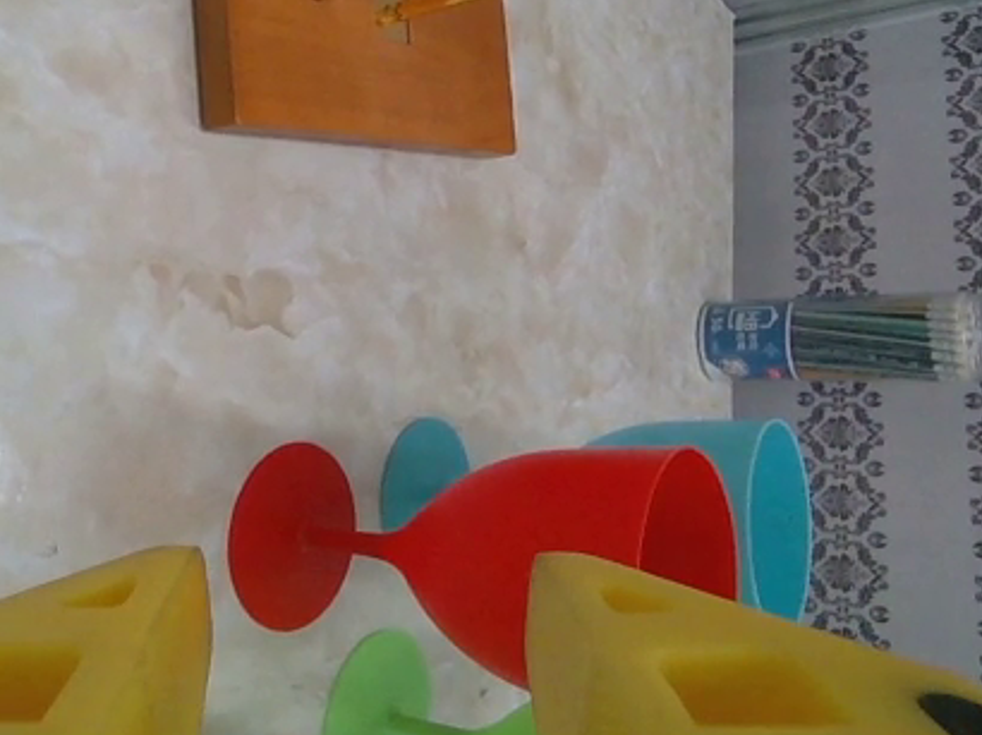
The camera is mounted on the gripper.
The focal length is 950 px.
| the red disc at (295, 494) side-to-side offset from the gripper axis | left 3.0 cm |
| gripper advance needed to reach the red disc at (295, 494) | 23.5 cm |
